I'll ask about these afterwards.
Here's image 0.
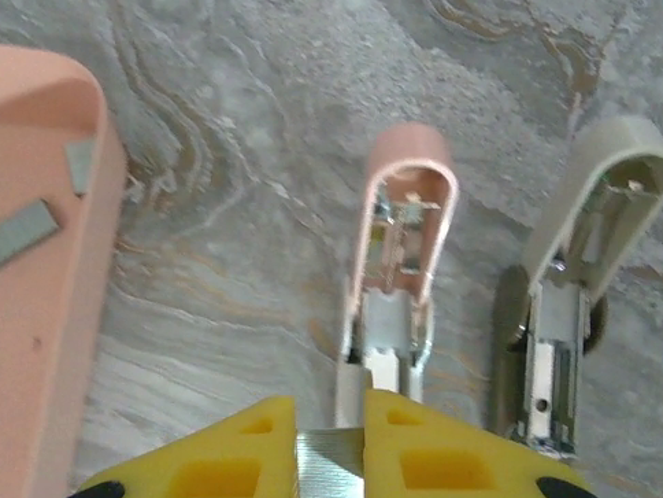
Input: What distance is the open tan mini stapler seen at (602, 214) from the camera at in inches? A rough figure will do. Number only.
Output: 6
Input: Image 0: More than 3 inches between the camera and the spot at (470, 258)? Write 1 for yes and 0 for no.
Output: 1
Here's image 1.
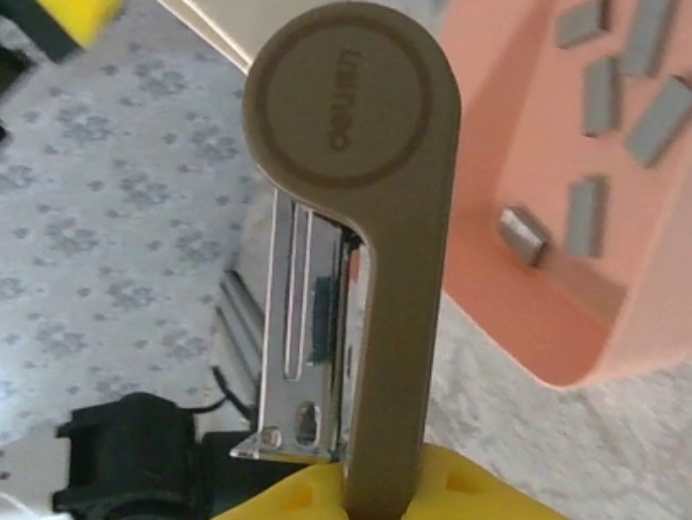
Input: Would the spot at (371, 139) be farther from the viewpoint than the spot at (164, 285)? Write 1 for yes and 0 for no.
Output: 0
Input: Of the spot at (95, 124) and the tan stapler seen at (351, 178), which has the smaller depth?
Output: tan stapler seen at (351, 178)
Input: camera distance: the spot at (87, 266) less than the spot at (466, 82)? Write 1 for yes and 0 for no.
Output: 0
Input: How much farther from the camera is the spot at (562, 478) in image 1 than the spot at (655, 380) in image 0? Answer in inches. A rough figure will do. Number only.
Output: 2
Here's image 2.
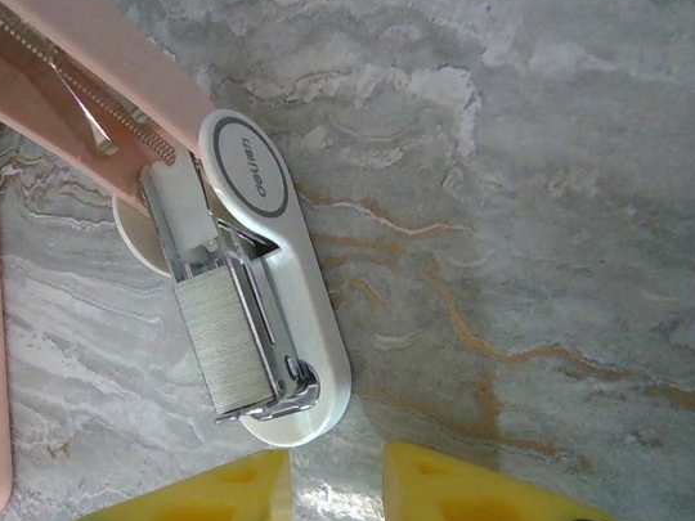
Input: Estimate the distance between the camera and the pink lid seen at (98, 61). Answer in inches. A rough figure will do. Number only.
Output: 3
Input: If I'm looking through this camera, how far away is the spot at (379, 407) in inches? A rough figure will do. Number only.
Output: 4
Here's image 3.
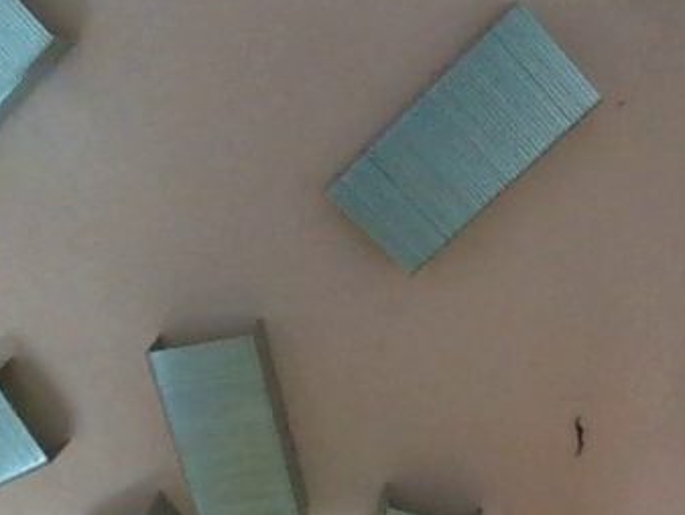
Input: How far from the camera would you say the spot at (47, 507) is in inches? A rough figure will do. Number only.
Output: 4
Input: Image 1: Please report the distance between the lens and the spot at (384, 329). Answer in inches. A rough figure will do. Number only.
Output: 3
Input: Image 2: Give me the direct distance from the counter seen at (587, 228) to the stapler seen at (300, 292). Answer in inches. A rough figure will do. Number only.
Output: 2
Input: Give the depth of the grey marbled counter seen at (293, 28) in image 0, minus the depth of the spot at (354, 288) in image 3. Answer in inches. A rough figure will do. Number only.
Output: 5
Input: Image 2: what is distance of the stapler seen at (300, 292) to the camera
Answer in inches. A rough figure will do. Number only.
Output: 4
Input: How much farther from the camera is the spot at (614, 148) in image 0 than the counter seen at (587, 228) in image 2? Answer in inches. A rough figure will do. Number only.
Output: 2
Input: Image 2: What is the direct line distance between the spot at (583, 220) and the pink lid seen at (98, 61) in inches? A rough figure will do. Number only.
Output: 3
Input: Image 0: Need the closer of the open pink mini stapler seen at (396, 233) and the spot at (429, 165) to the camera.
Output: spot at (429, 165)
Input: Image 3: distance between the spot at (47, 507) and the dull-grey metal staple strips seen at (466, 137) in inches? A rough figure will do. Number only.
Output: 3
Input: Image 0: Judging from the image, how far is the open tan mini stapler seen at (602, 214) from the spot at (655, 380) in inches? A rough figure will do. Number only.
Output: 3
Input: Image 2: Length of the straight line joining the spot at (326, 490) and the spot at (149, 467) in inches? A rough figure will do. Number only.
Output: 2
